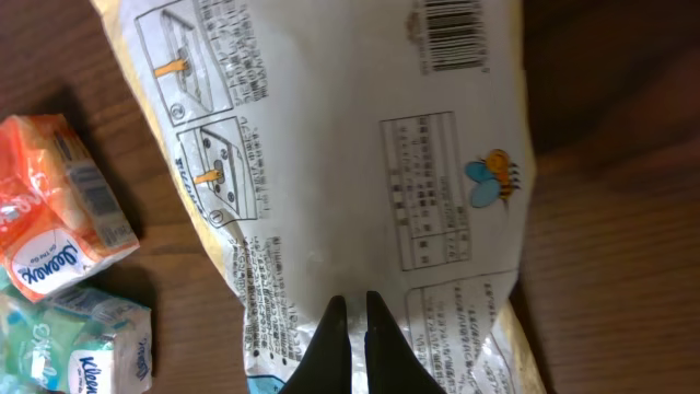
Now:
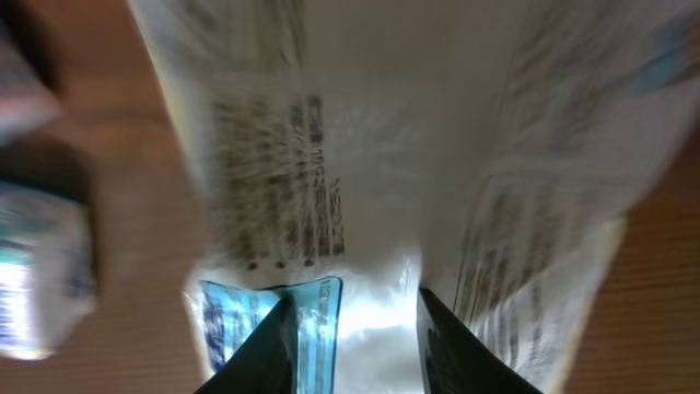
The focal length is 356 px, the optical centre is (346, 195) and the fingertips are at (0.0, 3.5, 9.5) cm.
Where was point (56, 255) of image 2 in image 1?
[130, 345]
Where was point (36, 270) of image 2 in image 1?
[116, 356]
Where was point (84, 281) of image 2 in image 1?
[147, 365]
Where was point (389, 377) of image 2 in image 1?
out of view
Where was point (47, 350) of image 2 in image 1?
out of view
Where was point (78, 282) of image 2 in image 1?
[143, 366]
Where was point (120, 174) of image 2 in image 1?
[176, 289]
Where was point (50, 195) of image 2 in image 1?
[130, 302]
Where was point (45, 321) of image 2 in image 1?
[118, 392]
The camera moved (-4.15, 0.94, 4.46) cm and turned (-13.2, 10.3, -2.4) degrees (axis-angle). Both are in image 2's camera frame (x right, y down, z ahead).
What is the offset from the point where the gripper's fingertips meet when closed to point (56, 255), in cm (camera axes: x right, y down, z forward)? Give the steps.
In image 1: (130, 345)
Lens distortion: small, but the point shifts too little to triangulate reliably
Estimated depth ≈ 11.3 cm
Right of the camera = (x - centre x) * depth / focal length = (56 - 346) * 11.3 / 356 = -9.2 cm
Down from the camera = (y - centre y) * depth / focal length = (255 - 195) * 11.3 / 356 = 1.9 cm
From the fingertips = (right, down, depth) - fingertips = (-9.2, 1.9, 11.3) - (0.0, 3.5, 9.5) = (-9.2, -1.6, 1.8) cm
Between the fingers? no
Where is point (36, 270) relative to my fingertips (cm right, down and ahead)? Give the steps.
In image 1: (116, 356)
Lens distortion: small
Corrected for the turn = (116, 356) rotated by (13.2, -10.3, 2.4) degrees = (30, 269)
Shift in x = 30 - 36 = -6 px, too small to triangulate
Estimated depth ≈ 10.7 cm
Right of the camera = (x - centre x) * depth / focal length = (36 - 346) * 10.7 / 356 = -9.3 cm
Down from the camera = (y - centre y) * depth / focal length = (270 - 195) * 10.7 / 356 = 2.3 cm
From the fingertips = (right, down, depth) - fingertips = (-9.3, 2.3, 10.7) - (0.0, 3.5, 9.5) = (-9.3, -1.2, 1.2) cm
Between the fingers? no
